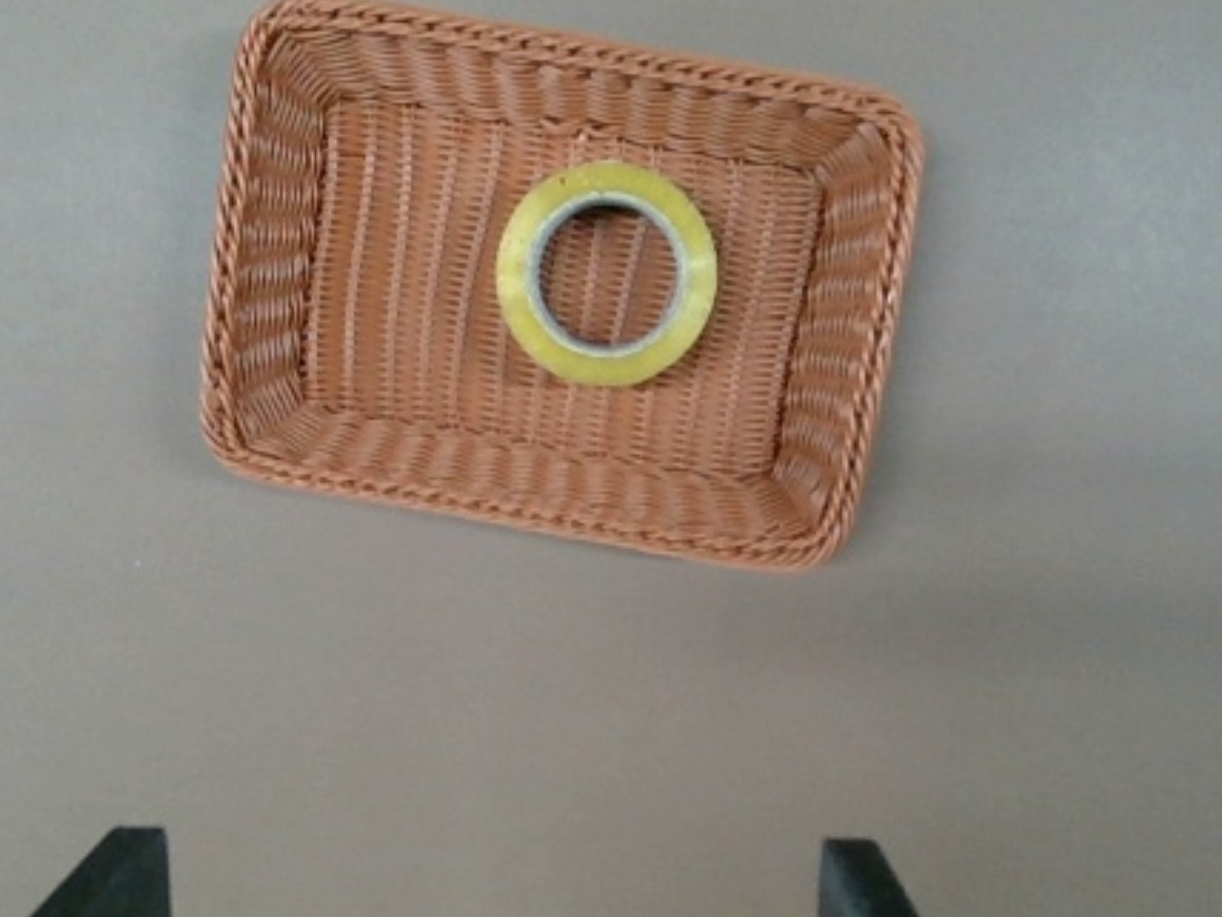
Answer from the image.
The z-distance from the camera to the brown wicker basket located at column 395, row 127 is 0.604 m.
In the real world, the longest dimension of the brown wicker basket located at column 395, row 127 is about 0.345 m.
The true width of the brown wicker basket located at column 395, row 127 is 0.242 m.
